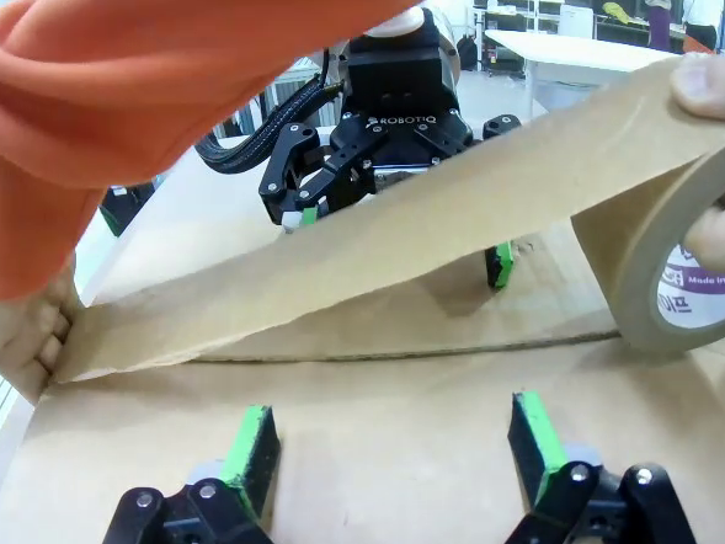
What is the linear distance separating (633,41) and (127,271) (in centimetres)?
614.7

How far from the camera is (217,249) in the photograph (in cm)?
44.6

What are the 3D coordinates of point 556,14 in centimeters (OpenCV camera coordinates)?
(195.0, -263.5, 369.4)

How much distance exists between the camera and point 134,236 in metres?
0.489

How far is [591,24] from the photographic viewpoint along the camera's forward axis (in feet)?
11.762

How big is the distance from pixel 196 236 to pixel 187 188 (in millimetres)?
141

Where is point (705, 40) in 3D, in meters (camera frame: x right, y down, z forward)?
(3.146, -2.179, 2.812)

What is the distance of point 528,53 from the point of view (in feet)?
3.949

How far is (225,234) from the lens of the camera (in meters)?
0.468

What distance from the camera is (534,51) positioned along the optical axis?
1237 mm

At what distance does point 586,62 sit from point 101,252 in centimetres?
136.4

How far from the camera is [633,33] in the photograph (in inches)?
170.61

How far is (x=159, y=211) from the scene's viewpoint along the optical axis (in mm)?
535
